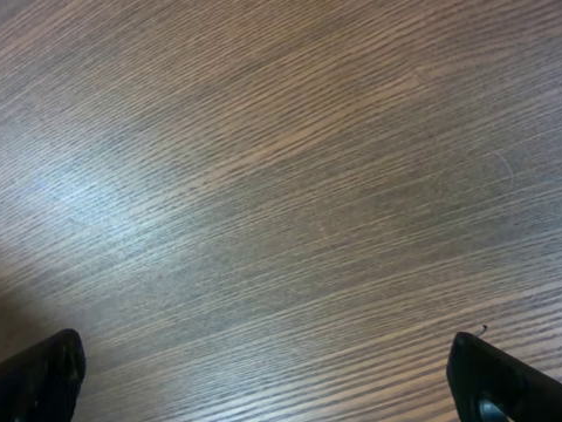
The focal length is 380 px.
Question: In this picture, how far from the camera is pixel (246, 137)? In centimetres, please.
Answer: 22.0 cm

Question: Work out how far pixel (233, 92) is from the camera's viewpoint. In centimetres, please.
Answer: 21.7 cm

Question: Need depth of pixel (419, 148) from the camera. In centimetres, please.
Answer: 20.6 cm

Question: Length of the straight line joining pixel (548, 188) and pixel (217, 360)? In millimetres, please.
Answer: 213 mm

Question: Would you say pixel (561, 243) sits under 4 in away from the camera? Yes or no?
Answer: no

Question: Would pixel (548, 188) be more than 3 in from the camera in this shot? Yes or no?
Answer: yes

